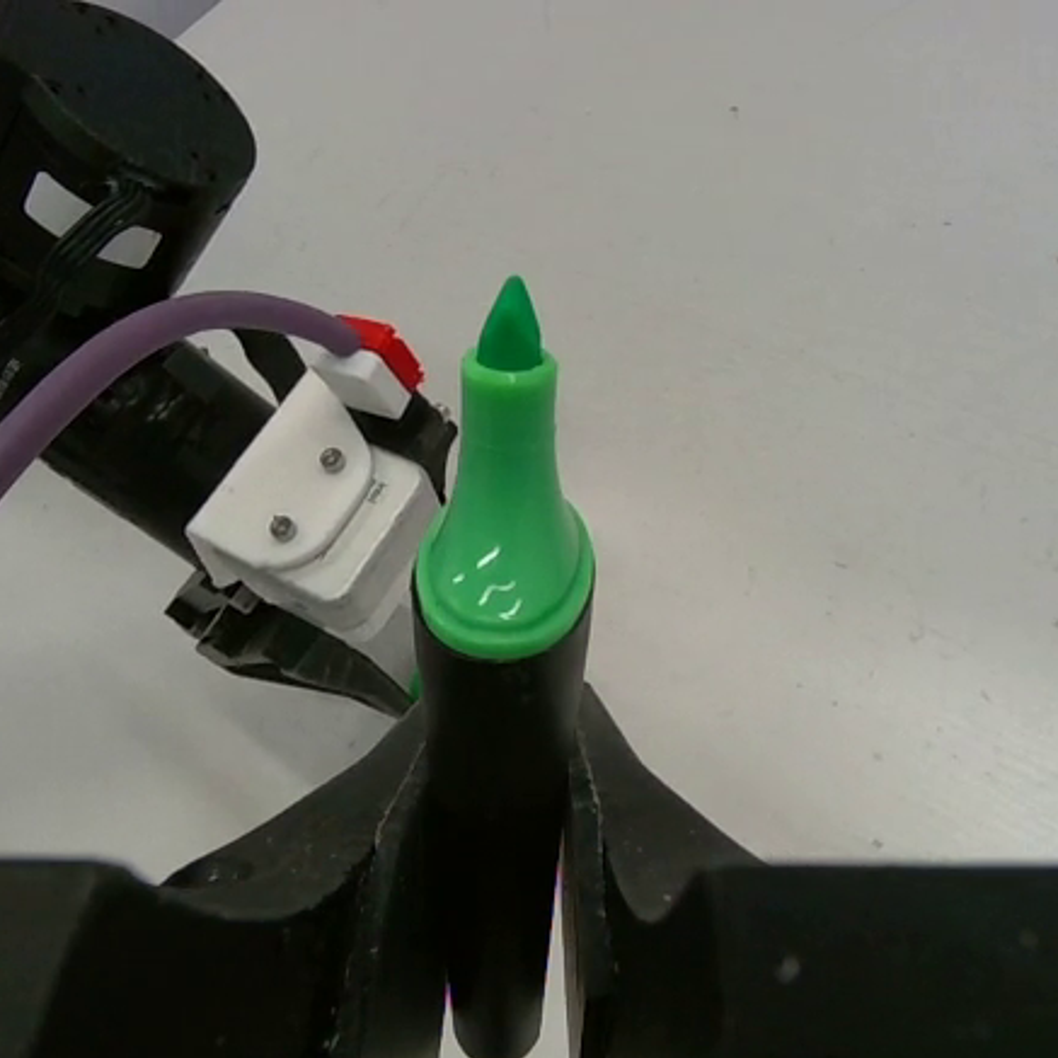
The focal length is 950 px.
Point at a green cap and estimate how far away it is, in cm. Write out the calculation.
Location: (502, 567)
Endpoints: (485, 656), (553, 359)
Apparent size = √((553 - 485)² + (656 - 359)²) = 305 px
Real size ≈ 2.6 cm
Depth = focal length × real size / apparent size = 950 × 2.6 / 305 = 8.1 cm
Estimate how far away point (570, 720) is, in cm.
9.8
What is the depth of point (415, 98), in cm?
61.5
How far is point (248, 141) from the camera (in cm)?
24.2
